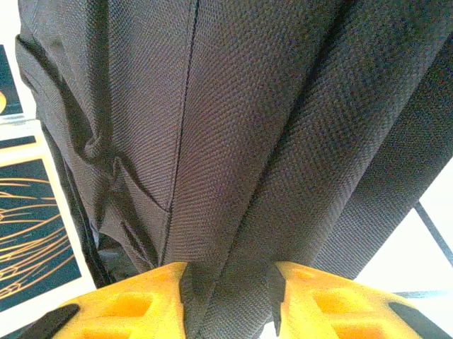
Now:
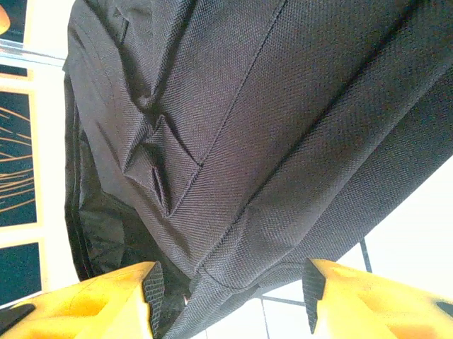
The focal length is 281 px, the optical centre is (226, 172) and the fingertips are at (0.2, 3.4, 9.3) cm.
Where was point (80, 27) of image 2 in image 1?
[27, 72]
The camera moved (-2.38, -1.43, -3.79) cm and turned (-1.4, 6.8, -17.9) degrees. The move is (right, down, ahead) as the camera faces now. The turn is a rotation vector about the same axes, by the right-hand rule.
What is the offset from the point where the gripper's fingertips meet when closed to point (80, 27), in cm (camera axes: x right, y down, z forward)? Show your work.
In image 1: (27, 72)
Lens distortion: small
Corrected for the turn = (27, 72) rotated by (1.4, -6.8, 17.9) degrees = (17, -13)
Shift in x = 17 − 80 = -63 px
Pixels from centre = 17 − 226 = -209 px
Depth = (focal length × move right − pixels from centre × move ahead) / shift = (281 × (-2.38) − (-209) × (-3.79)) / (-63) = (-668.78 − 792.11) / (-63) = -1460.89 / (-63) = 23.2 cm
Right of the camera ≈ -12.2 cm
Down from the camera ≈ -12.2 cm
Offset = (right, down, depth) − fingertips = (-12.2, -12.2, 23.2) − (0.2, 3.4, 9.3) = (-12.4, -15.6, 13.9) cm
Is that point where the fingertips would close? no
